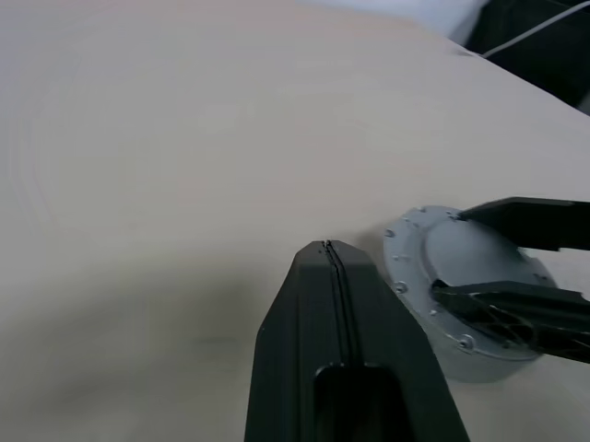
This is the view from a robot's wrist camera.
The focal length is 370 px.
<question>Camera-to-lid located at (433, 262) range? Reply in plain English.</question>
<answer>Looking through the camera, the lid located at (433, 262) is about 17.1 centimeters away.</answer>
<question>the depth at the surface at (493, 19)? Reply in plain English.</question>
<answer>In this image, the depth of the surface at (493, 19) is roughly 89.8 centimeters.</answer>
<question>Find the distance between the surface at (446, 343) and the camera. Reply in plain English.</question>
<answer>The surface at (446, 343) has a depth from the camera of 15.6 centimeters.</answer>
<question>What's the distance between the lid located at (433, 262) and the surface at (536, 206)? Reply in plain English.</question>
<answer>The vector from the lid located at (433, 262) to the surface at (536, 206) has a length of 6.2 centimeters.</answer>
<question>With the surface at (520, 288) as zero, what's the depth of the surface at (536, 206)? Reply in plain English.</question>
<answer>In this image, the surface at (536, 206) is behind the surface at (520, 288) by roughly 3.7 centimeters.</answer>
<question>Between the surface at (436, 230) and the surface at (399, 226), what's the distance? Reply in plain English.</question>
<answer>A string stretched from the surface at (436, 230) to the surface at (399, 226) would measure 1.9 centimeters.</answer>
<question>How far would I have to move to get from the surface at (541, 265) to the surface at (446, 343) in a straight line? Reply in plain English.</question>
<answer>A straight line from the surface at (541, 265) to the surface at (446, 343) would be 7.5 centimeters long.</answer>
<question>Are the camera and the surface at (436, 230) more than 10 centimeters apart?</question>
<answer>Yes</answer>
